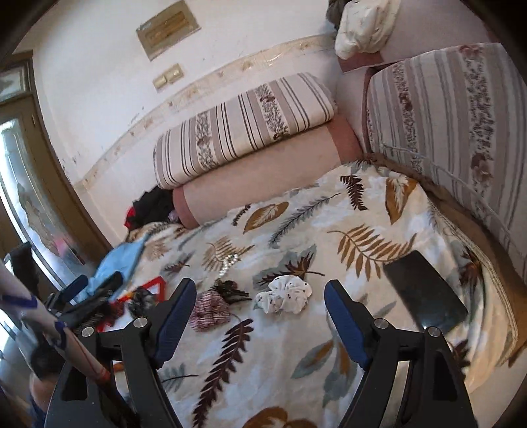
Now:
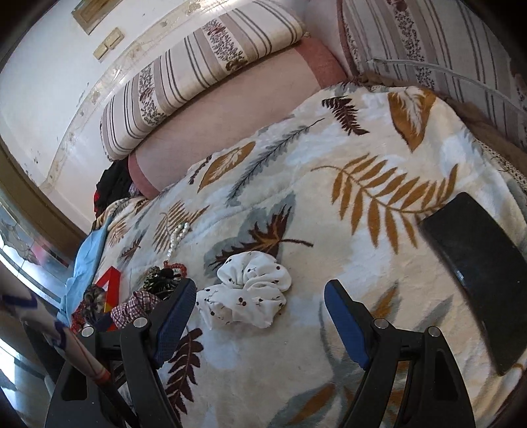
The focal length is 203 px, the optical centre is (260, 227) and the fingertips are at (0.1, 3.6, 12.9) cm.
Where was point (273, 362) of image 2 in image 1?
[300, 332]
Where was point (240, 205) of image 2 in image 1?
[279, 248]
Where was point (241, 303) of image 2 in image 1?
[288, 297]
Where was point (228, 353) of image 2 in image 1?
[271, 331]
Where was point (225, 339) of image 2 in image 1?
[269, 323]
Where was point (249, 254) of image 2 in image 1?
[289, 276]
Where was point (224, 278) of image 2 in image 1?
[273, 288]
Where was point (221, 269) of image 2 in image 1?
[271, 283]
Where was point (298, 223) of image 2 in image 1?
[317, 262]
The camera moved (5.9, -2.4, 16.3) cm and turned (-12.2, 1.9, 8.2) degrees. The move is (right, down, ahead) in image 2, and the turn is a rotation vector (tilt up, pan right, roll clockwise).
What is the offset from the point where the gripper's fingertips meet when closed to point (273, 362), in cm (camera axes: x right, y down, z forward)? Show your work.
Match in image 1: (300, 332)
Lens distortion: significant, but it mostly cancels in the depth
Corrected for the turn = (300, 332) rotated by (12.2, -1.9, -8.2) degrees = (301, 276)
Disparity in y = 276 − 362 = -86 px
Pixels from centre = 276 − 227 = 49 px
Depth = (focal length × move down − pixels from centre × move ahead) / disparity = (203 × (-2.4) − 49 × 16.3) / (-86) = (-487.2 − 798.7) / (-86) = -1285.9 / (-86) = 15.0 cm
Right of the camera ≈ 1.2 cm
Down from the camera ≈ 12.0 cm
Offset = (right, down, depth) − fingertips = (1.2, 12.0, 15.0) − (0.1, 3.6, 12.9) = (1.1, 8.4, 2.1) cm
Between the fingers? no
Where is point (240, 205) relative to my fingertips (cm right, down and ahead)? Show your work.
Match in image 1: (279, 248)
Lens distortion: small
Corrected for the turn = (279, 248) rotated by (12.2, -1.9, -8.2) degrees = (272, 202)
Disparity in x = 272 − 240 = 32 px
Pixels from centre = 272 − 260 = 12 px
Depth = (focal length × move right − pixels from centre × move ahead) / disparity = (203 × 5.9 − 12 × 16.3) / 32 = (1197.7 − 195.6) / 32 = 1002.1 / 32 = 31.3 cm
Right of the camera = (x − centre x) × depth / focal length = (240 − 260) × 31.3 / 203 = -3.1 cm
Down from the camera = (y − centre y) × depth / focal length = (205 − 227) × 31.3 / 203 = -3.4 cm
Offset = (right, down, depth) − fingertips = (-3.1, -3.4, 31.3) − (0.1, 3.6, 12.9) = (-3.2, -7.0, 18.4) cm
Between the fingers? no
